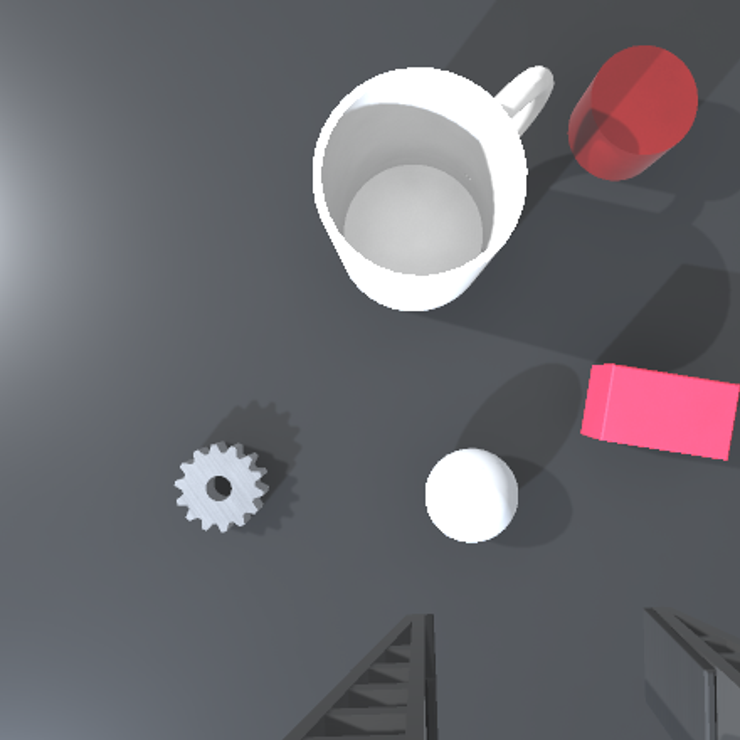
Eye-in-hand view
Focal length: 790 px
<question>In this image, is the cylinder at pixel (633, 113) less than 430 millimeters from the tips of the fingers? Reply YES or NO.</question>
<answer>YES</answer>
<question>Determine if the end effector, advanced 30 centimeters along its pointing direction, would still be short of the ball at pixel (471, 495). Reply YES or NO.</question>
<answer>NO</answer>
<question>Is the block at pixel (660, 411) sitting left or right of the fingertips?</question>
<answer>Right!</answer>
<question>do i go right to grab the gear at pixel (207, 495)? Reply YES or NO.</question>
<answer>NO</answer>
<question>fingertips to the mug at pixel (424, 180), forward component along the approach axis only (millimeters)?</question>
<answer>The mug at pixel (424, 180): 228 millimeters.</answer>
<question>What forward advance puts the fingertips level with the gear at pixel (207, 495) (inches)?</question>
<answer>Approximately 8.4 inches.</answer>
